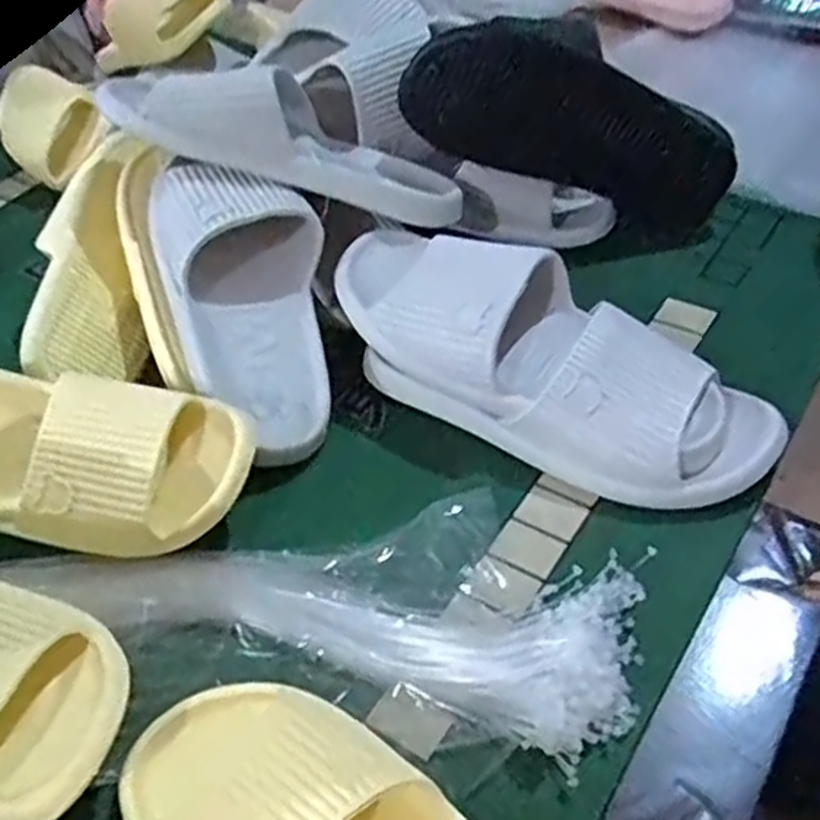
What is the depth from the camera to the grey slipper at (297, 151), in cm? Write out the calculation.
Edges: (94, 93), (464, 205)
True span across the view ≈ 28.6 cm
Span in pixels = √((464 − 94)² + (205 − 93)²) = 387 px
Focal length ≈ 840 px
Distance = focal length × true span / span in pixels = 840 × 28.6 / 387 = 62.1 cm
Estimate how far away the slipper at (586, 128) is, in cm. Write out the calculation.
Edges: (418, 50), (734, 175)
True span across the view ≈ 27.4 cm
Span in pixels = √((734 − 418)² + (175 − 50)²) = 340 px
Distance = focal length × true span / span in pixels = 840 × 27.4 / 340 = 67.7 cm
